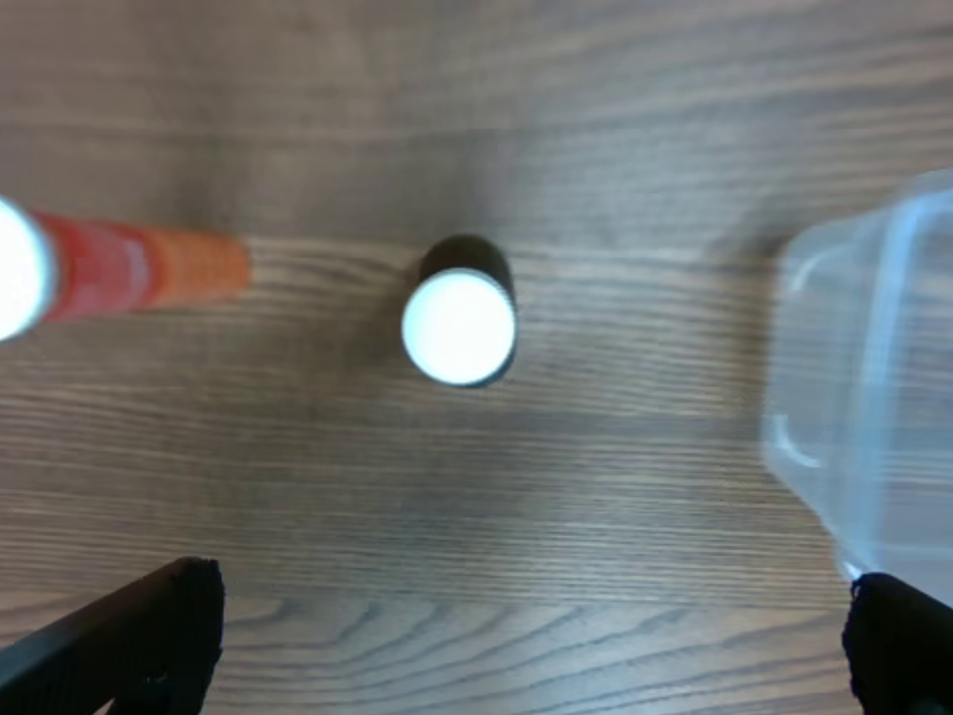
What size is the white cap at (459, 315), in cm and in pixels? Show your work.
True span: about 3.0 cm
Edges: (459, 268), (459, 385)
Span in the image = 385 - 268 = 117 px
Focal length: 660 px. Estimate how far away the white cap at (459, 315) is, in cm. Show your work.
Distance = focal length * true span / span in the image = 660 * 3.0 / 117 = 16.9 cm
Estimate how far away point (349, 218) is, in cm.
26.9
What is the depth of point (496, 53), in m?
0.263
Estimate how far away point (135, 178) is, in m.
0.263
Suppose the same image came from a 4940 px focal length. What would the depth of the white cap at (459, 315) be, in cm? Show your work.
Distance = focal length * true span / span in the image = 4940 * 3.0 / 117 = 126.7 cm
